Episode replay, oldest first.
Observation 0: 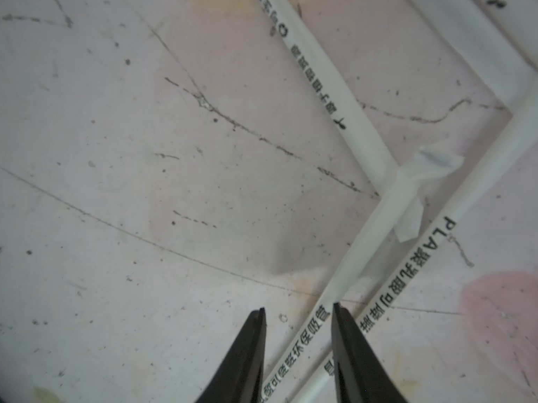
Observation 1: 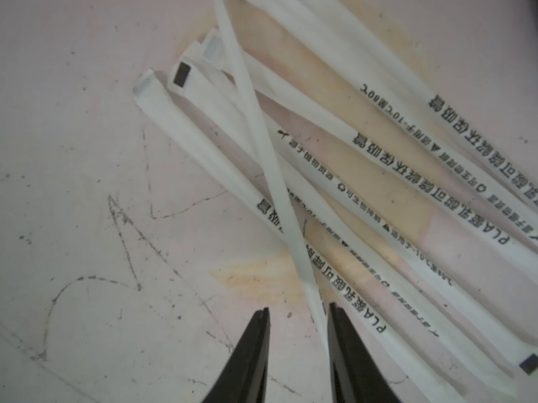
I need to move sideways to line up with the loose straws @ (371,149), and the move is 37 mm to the right.
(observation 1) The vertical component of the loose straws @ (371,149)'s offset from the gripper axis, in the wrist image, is 52 mm up.
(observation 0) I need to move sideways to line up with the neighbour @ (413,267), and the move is 54 mm to the right.
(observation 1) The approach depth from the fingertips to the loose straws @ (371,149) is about 52 mm.
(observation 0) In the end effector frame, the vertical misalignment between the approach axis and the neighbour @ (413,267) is 10 mm up.
